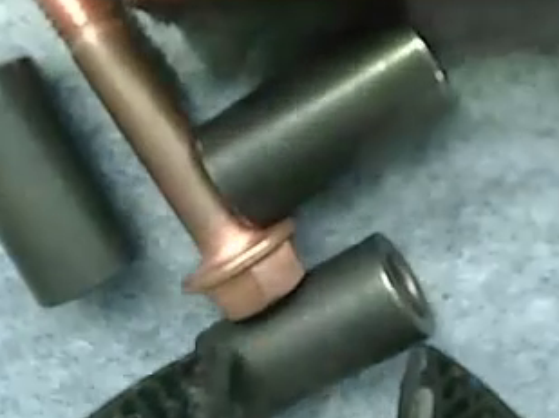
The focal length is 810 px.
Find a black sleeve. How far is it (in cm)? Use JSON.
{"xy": [312, 312], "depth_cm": 11.9}
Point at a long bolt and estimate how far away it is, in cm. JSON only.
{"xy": [123, 93], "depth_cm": 11.6}
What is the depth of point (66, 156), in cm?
11.7
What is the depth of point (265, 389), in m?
0.123
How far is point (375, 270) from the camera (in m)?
0.117
